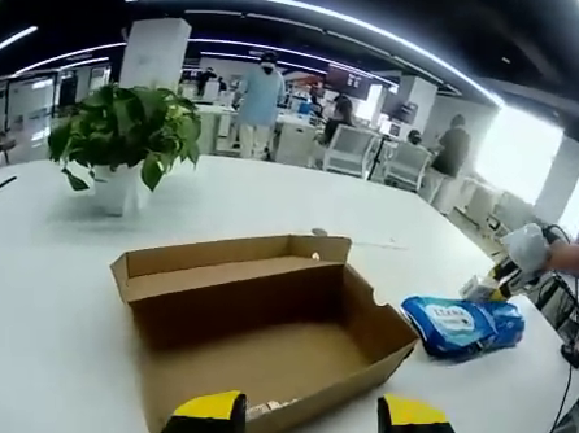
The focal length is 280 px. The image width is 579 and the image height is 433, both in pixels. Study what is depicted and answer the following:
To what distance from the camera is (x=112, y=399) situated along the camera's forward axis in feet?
0.658

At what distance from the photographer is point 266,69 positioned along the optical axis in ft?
8.157

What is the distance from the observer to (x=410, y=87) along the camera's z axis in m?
4.896

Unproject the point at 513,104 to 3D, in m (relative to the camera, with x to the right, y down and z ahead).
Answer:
(3.845, -2.303, 3.392)

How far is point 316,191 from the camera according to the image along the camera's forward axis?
0.913 meters

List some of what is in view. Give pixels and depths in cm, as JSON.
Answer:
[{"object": "open brown shoe box", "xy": [260, 335], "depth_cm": 33.3}, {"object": "potted green plant", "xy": [125, 134], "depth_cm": 40.0}, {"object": "blue wipes pack", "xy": [456, 324], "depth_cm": 36.4}]

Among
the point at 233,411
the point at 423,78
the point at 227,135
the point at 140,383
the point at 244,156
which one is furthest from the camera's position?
the point at 423,78

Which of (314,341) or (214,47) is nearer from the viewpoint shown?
(314,341)

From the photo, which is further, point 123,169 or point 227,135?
point 227,135

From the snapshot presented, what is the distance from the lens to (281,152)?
3108mm

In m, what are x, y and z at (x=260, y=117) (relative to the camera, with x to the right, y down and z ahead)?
(-0.305, -1.020, 2.657)

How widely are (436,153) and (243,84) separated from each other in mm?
2409

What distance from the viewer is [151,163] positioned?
458mm

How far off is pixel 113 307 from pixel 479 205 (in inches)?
186.69

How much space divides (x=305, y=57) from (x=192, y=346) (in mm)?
6502

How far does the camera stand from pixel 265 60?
250.9 centimetres

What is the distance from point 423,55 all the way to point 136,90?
15.094 feet

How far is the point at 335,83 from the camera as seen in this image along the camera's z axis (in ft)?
9.731
